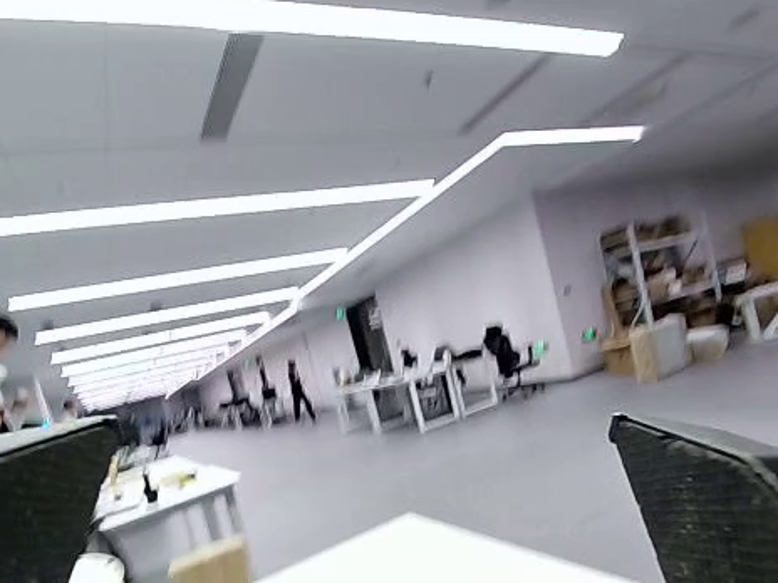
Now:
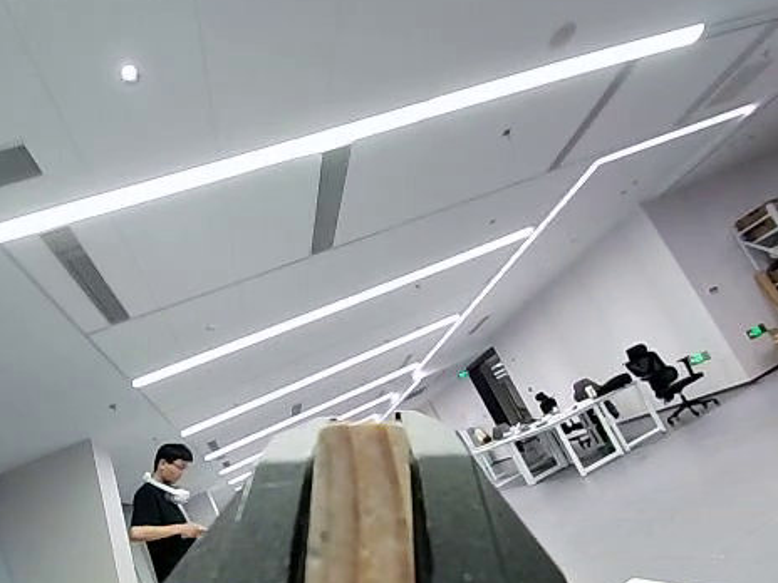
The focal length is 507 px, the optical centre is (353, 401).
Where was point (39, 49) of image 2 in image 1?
out of view
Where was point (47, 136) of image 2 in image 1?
out of view
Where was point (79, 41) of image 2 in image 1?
out of view
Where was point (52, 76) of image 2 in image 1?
out of view
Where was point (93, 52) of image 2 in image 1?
out of view
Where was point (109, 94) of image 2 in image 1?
out of view
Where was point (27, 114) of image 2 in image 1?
out of view
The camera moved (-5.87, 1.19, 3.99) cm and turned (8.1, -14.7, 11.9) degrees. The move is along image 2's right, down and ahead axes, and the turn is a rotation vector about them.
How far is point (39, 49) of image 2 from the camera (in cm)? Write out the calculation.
Same point in image 1: out of view, so can't triangulate
Estimated depth: about 165.6 cm
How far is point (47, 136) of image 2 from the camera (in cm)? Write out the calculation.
Same point in image 1: out of view, so can't triangulate
Estimated depth: about 192.3 cm
